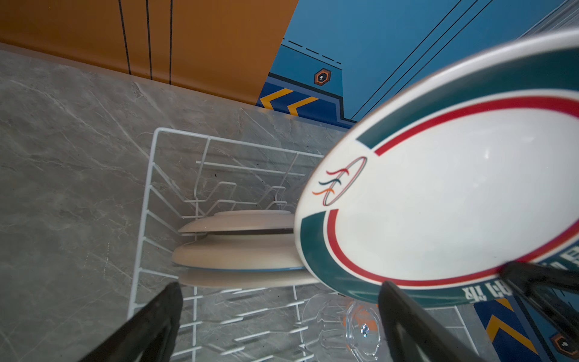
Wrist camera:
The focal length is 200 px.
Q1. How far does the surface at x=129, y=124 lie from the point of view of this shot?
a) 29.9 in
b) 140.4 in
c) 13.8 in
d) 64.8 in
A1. c

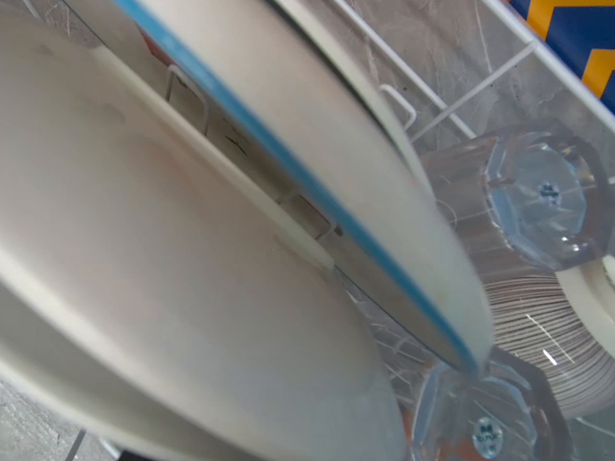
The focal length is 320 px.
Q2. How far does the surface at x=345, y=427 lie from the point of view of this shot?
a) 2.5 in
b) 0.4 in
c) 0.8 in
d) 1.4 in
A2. a

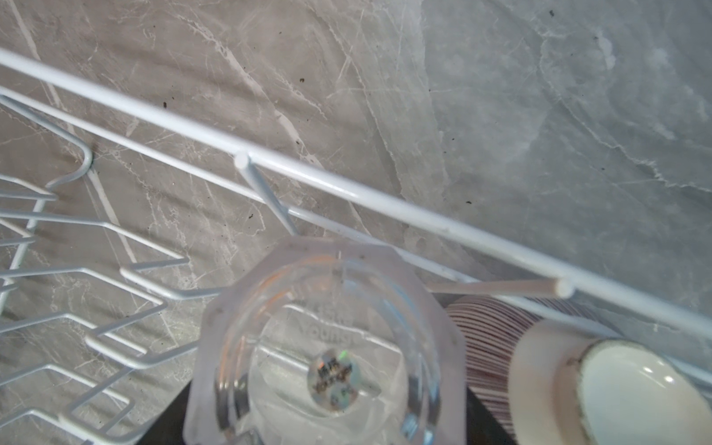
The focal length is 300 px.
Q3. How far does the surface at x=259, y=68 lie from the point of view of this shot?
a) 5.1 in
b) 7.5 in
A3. b

